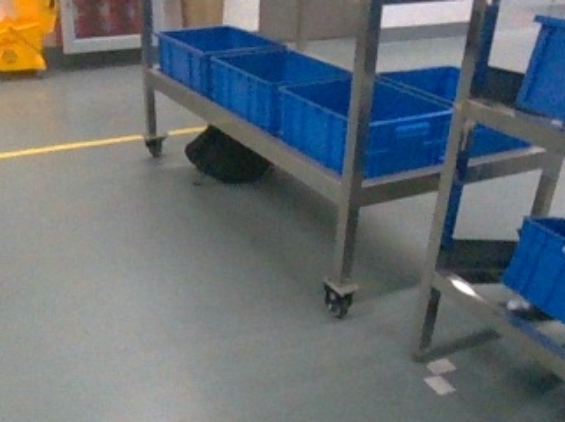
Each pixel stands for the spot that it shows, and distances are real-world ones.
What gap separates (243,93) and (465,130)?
96.0 centimetres

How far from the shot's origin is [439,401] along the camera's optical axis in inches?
66.01

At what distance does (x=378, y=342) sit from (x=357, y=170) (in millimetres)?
460

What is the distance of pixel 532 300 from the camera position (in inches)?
63.22

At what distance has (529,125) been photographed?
4.635 ft

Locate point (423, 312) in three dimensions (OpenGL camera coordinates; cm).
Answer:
(34.6, -25.4, -177.4)

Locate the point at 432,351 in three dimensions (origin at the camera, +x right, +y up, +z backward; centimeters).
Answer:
(39.0, -36.9, -186.6)

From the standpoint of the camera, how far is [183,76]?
9.044 feet

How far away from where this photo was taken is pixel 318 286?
215.1 centimetres

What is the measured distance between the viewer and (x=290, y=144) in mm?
2159

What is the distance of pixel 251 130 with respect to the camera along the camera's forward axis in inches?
90.49

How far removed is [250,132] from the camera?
2298 millimetres

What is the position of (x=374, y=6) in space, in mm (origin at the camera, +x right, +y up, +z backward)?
(201, 454, -1676)

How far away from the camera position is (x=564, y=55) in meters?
1.422
